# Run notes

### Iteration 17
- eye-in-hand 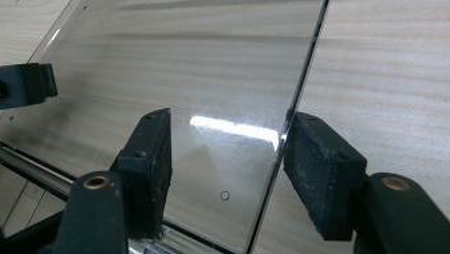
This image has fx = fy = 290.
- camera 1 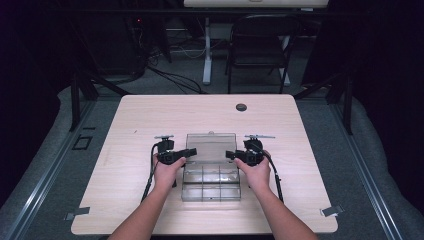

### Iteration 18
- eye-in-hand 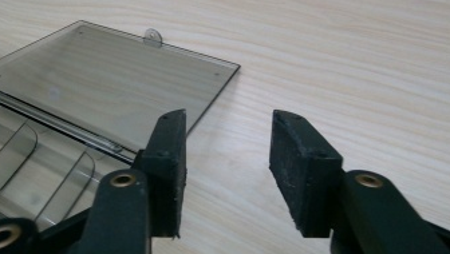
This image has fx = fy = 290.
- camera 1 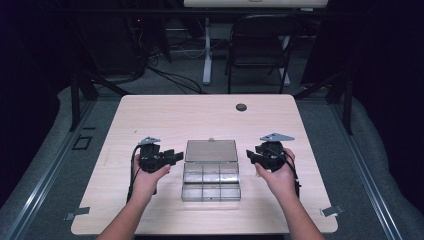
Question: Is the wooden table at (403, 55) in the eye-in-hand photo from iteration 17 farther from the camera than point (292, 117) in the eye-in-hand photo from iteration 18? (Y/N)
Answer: Y


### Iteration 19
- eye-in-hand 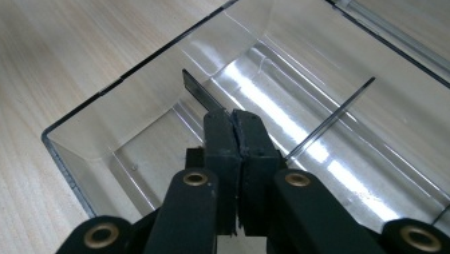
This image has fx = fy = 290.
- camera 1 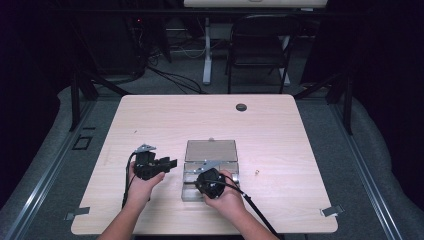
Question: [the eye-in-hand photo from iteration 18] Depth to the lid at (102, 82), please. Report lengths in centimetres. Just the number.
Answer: 25.3

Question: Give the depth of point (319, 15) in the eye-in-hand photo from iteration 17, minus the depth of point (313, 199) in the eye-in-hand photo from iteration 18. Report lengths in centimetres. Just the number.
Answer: 7.9

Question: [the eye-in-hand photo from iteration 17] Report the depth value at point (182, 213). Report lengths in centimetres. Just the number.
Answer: 14.3

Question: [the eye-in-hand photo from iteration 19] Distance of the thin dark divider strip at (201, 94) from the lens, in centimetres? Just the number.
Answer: 13.9

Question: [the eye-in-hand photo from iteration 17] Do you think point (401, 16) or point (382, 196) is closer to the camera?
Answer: point (382, 196)

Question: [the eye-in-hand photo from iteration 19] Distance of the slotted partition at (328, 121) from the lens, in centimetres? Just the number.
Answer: 14.6

